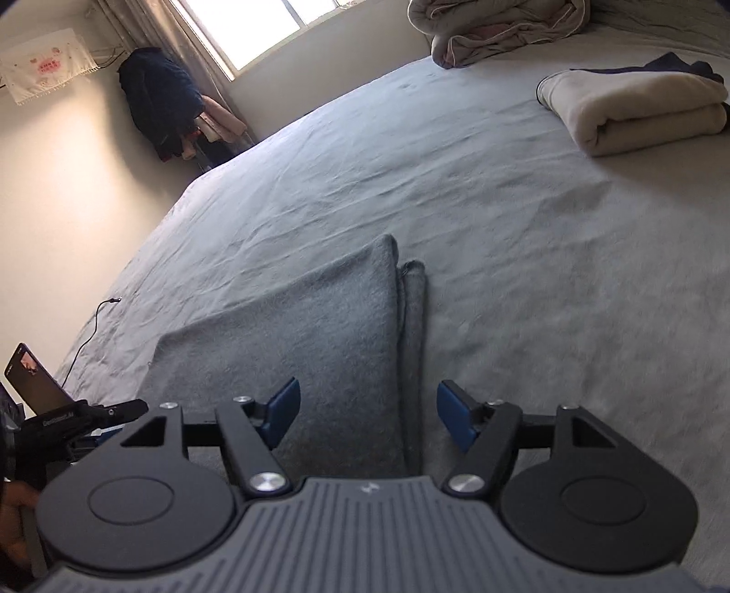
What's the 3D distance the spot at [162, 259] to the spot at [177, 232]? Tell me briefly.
Best guess: 19.1 centimeters.
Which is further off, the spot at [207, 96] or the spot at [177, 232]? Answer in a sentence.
The spot at [207, 96] is deeper.
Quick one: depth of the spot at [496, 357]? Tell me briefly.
Roughly 16.5 centimeters from the viewpoint.
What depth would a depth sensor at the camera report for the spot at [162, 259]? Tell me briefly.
Approximately 78.3 centimeters.
